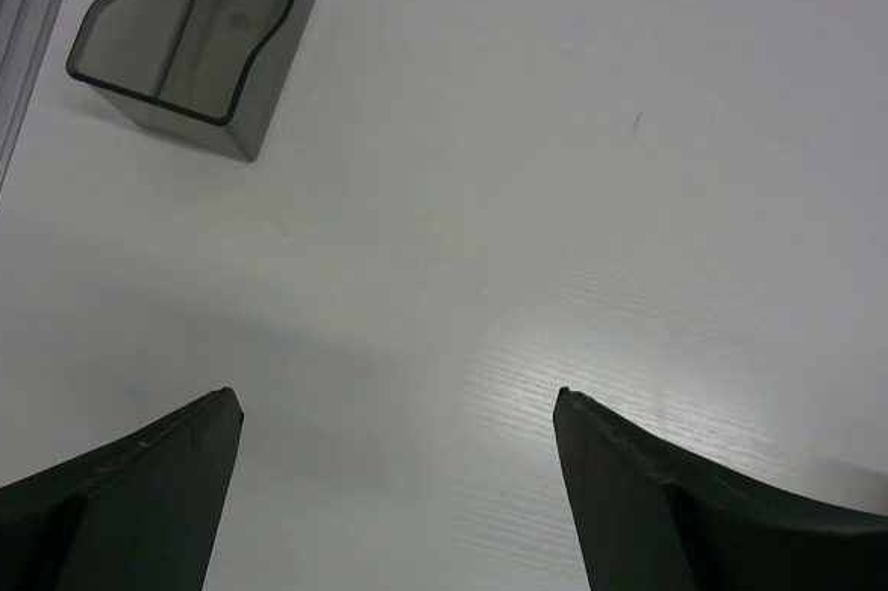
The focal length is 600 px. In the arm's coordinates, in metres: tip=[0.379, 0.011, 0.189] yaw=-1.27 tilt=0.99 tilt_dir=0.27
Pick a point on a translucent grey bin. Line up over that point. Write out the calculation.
Translucent grey bin: at (188, 49)
Going straight down, the gripper lands at: (391, 405)
Gap right in the picture ≈ -0.117 m
Gap up in the picture ≈ 0.202 m
Picture right, in the arm's axes = (cos(yaw), sin(yaw)) = (cos(-1.27), sin(-1.27)) = (0.296, -0.955)
Picture up, in the arm's axes = (-sin(yaw), cos(yaw)) = (0.955, 0.296)
Move = gap right · picture right + gap up · picture up = -0.117 · (0.296, -0.955) + 0.202 · (0.955, 0.296) = (0.158, 0.172) m
Goal = tip + move = (0.379, 0.011) + (0.158, 0.172) = (0.537, 0.183) m
Distance to move = √(0.158² + 0.172²) = 0.234 m
Lined up already (within 0.02 m)? 0.234 ≥ 0.02, so no
